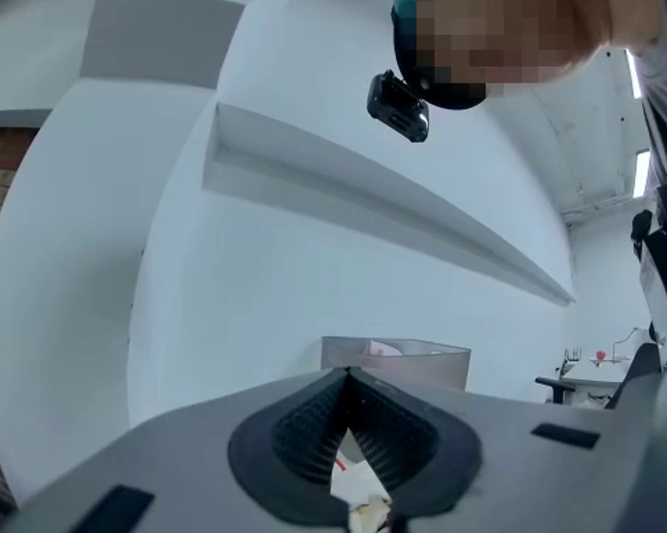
I'm trying to figure out how much farther back the point at [419, 157] is than the point at [375, 399]. Any idea (cm)? No need to be exact. Don't use digits.
Fifty-three centimetres

What's the camera's distance to the point at [211, 129] (cm)? No need to be exact. Don't use digits.
Thirty-nine centimetres

So how far away from us is the point at [157, 194] in this picture (cm)? No need to be exact. Don't use digits.
Twenty-eight centimetres

farther from camera: the point at [179, 194] than the point at [504, 346]?
No

